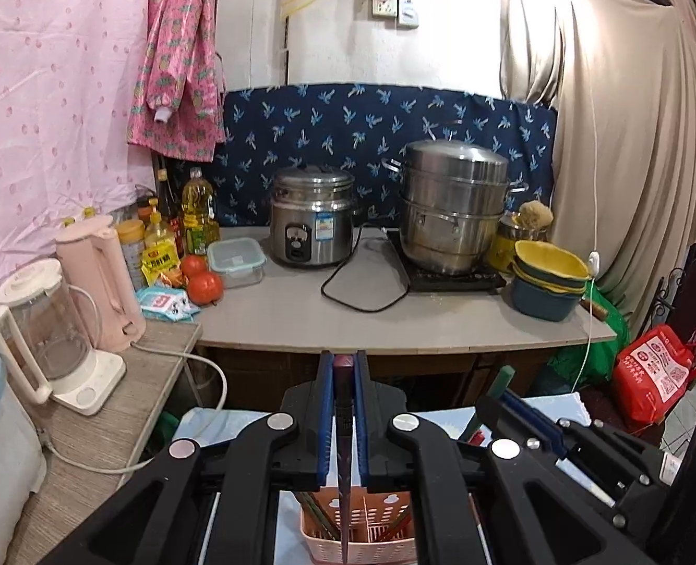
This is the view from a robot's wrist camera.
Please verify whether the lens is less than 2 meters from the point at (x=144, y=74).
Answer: Yep
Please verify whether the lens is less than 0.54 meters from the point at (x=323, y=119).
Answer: Nope
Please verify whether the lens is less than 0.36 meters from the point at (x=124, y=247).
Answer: Nope
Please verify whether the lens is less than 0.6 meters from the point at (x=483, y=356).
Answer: Nope
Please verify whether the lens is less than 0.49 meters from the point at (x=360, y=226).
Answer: Nope
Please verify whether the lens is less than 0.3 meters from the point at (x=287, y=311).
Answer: Nope
